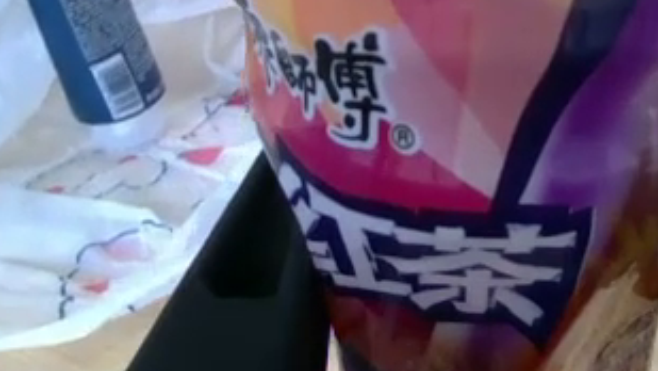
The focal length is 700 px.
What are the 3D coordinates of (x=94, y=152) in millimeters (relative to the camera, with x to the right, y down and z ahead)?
(-152, -24, 498)

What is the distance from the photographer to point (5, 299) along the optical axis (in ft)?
1.251

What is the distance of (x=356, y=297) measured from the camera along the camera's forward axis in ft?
0.284

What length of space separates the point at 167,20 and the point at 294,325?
1.662 feet

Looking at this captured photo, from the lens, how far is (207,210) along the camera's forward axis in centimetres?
38.5

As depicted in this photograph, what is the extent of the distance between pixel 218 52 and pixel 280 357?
0.498 metres

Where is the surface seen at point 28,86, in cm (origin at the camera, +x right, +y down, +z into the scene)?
(-20.2, -7.0, 51.5)

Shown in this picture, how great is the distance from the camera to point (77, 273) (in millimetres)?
390

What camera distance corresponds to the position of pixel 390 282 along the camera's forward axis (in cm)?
8.2

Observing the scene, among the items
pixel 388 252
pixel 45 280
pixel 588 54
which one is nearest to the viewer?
pixel 588 54

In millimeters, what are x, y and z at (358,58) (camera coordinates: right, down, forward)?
(3, -12, 64)

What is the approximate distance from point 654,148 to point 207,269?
54mm

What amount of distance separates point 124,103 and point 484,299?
0.419m

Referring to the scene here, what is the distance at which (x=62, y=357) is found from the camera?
35.4 centimetres

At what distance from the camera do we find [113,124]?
1.572ft

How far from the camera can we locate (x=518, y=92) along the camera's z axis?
6.1 cm

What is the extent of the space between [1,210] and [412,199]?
422 mm

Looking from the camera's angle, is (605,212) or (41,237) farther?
(41,237)

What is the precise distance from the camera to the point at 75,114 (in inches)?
18.76

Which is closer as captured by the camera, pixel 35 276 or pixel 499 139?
pixel 499 139

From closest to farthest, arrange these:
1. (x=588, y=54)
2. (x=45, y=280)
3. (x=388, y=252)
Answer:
(x=588, y=54), (x=388, y=252), (x=45, y=280)

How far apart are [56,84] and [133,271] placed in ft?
0.694

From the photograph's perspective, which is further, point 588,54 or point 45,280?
point 45,280
